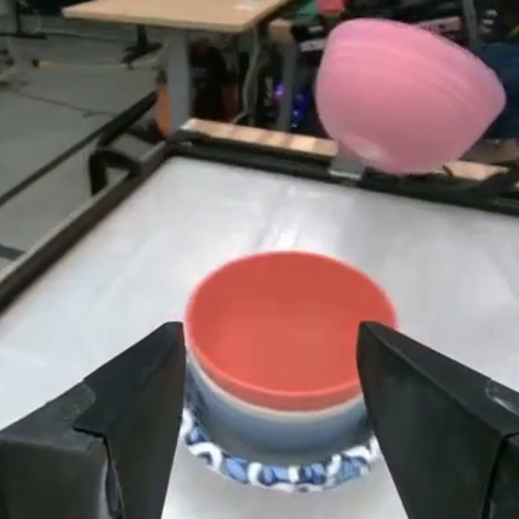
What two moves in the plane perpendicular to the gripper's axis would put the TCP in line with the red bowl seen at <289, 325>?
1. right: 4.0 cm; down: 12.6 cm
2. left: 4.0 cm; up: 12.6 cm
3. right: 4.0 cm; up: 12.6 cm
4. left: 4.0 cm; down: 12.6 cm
1.

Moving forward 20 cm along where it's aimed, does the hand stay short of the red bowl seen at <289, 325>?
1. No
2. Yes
2.

